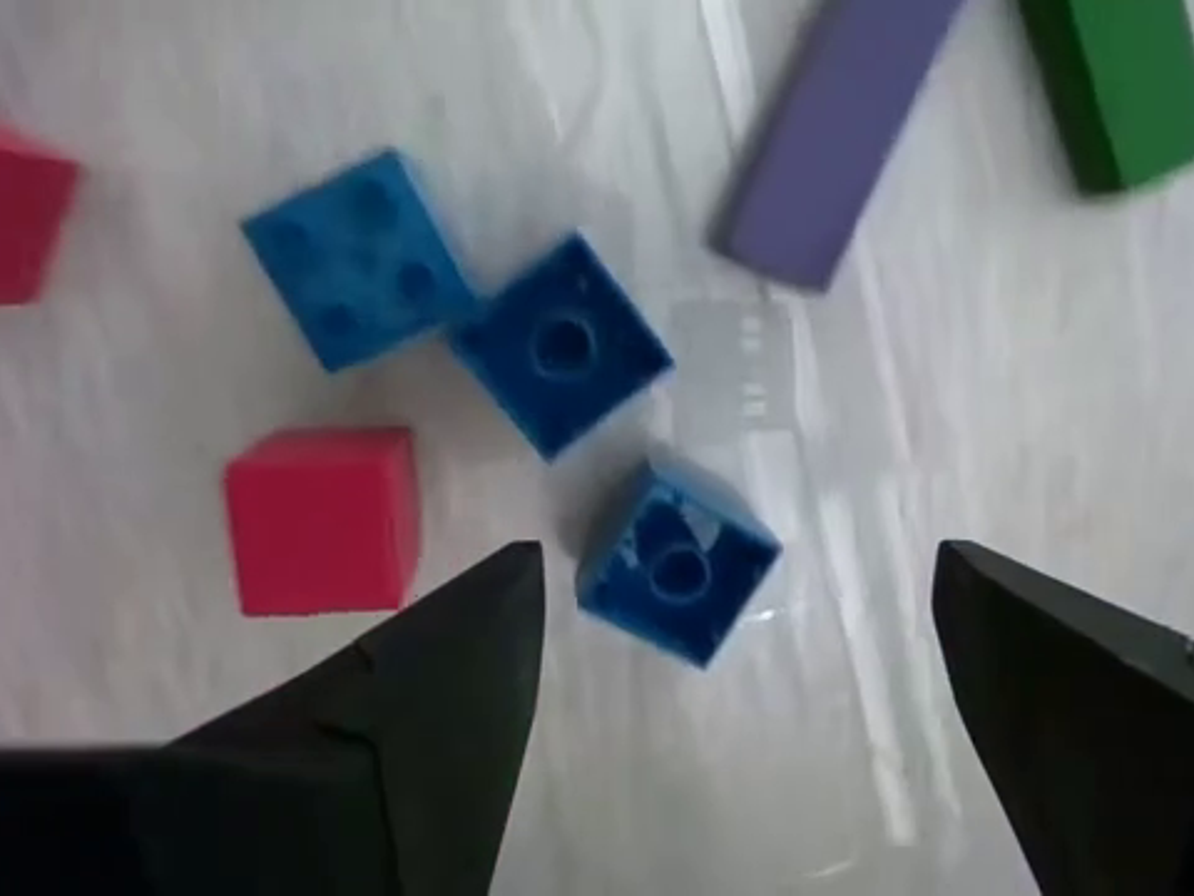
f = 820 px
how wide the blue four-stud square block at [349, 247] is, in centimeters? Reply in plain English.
In reality, the blue four-stud square block at [349, 247] is 3.2 cm wide.
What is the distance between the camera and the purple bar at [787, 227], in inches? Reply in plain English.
The range from the camera to the purple bar at [787, 227] is 6.7 in.
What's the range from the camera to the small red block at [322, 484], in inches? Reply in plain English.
The small red block at [322, 484] is at a depth of 6.1 in.
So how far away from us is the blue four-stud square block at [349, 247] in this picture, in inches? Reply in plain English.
The distance between the lens and the blue four-stud square block at [349, 247] is 6.0 in.
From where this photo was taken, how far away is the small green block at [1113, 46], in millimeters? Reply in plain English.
From the lens, the small green block at [1113, 46] is about 167 mm away.
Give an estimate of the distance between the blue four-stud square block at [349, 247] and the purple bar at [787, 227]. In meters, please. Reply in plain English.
Taking depth into account, the blue four-stud square block at [349, 247] and the purple bar at [787, 227] are 0.087 m apart.
